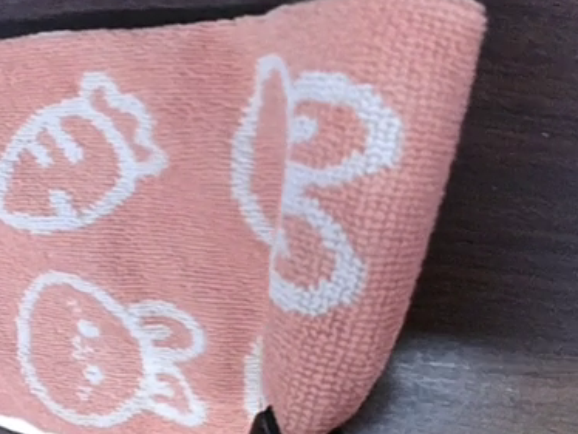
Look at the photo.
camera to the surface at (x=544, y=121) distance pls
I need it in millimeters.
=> About 125 mm from the camera.
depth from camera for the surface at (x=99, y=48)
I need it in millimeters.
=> Estimated at 130 mm.
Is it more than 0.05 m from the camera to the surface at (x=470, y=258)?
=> Yep.
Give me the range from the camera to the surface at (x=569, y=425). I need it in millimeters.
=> Its depth is about 139 mm.
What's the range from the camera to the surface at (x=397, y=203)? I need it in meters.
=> It's 0.074 m away.
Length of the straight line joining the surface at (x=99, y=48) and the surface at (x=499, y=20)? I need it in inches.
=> 4.2 in or so.
